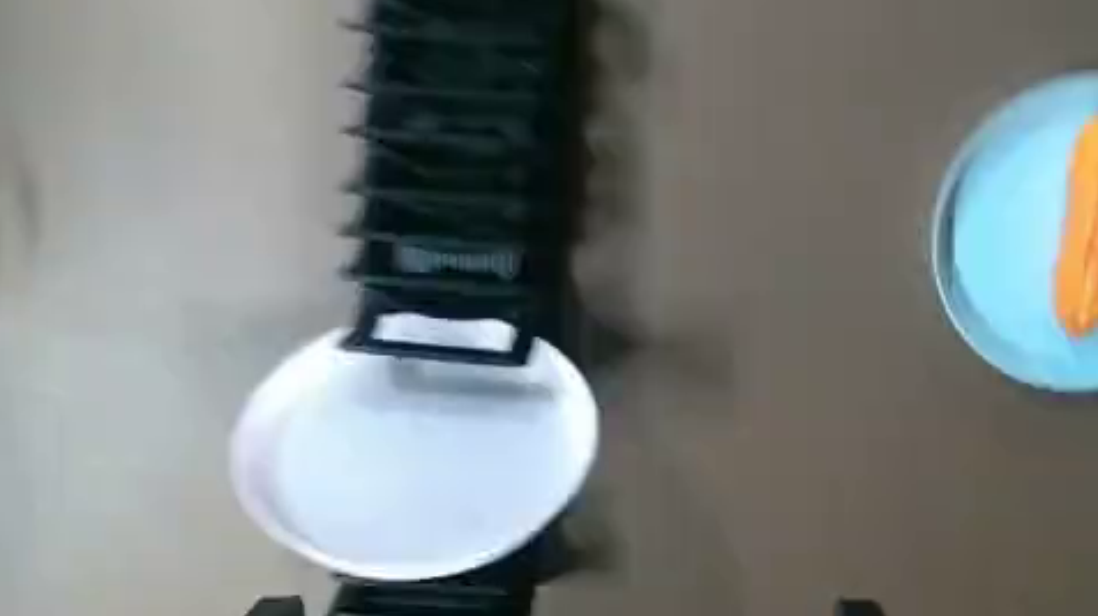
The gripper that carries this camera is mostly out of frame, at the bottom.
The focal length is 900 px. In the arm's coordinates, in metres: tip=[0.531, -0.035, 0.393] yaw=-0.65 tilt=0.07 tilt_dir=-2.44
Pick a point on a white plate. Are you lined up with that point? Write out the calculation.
White plate: at (388, 469)
Going straight down, the gripper lands at: (624, 262)
Offset right in the image: about -0.124 m
Offset up in the image: about -0.095 m
Image right, in the arm's axes = (cos(yaw), sin(yaw)) = (cos(-0.65), sin(-0.65)) = (0.796, -0.605)
Image up, in the arm's axes = (-sin(yaw), cos(yaw)) = (0.605, 0.796)
Move = offset right * image right + offset up * image up = -0.124 * (0.796, -0.605) + (-0.095) * (0.605, 0.796) = (-0.156, -0.001) m
Target = tip + move = (0.531, -0.035) + (-0.156, -0.001) = (0.375, -0.036) m
Length of the move = sqrt((-0.156)^2 + (-0.001)^2) = 0.156 m
Lined up (within 0.02 m)? 0.156 >= 0.02, so no
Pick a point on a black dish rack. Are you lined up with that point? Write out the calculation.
Black dish rack: at (467, 188)
Going straight down, the gripper lands at: (624, 262)
Offset right in the image: about -0.087 m
Offset up in the image: about 0.048 m
Image right, in the arm's axes = (cos(yaw), sin(yaw)) = (cos(-0.65), sin(-0.65)) = (0.796, -0.605)
Image up, in the arm's axes = (-sin(yaw), cos(yaw)) = (0.605, 0.796)
Move = offset right * image right + offset up * image up = -0.087 * (0.796, -0.605) + 0.048 * (0.605, 0.796) = (-0.040, 0.091) m
Target = tip + move = (0.531, -0.035) + (-0.040, 0.091) = (0.491, 0.056) m
Length of the move = sqrt((-0.040)^2 + 0.091^2) = 0.099 m
Lined up (within 0.02 m)? 0.099 >= 0.02, so no
